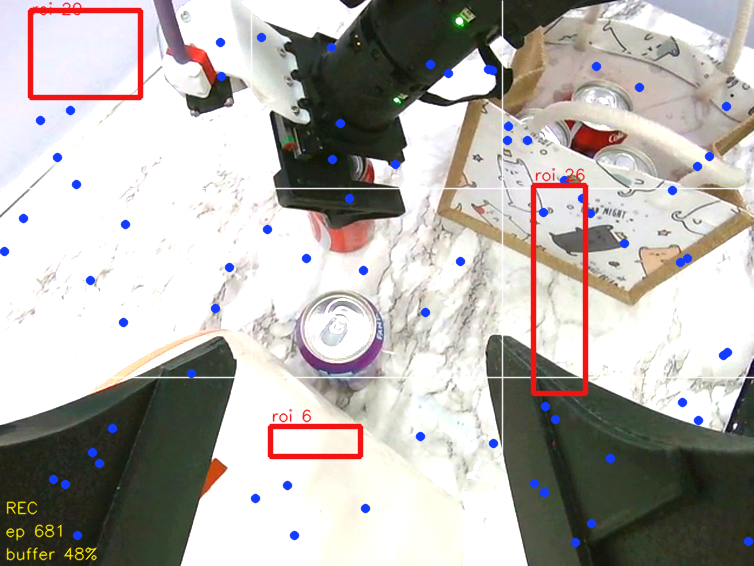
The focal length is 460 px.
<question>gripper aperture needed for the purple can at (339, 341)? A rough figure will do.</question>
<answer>I'd put it at 6 centimeters.</answer>
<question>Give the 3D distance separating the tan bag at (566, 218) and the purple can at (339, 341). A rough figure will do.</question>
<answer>It comes to 22 centimeters.</answer>
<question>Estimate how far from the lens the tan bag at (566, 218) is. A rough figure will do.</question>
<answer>Maybe 40 centimeters.</answer>
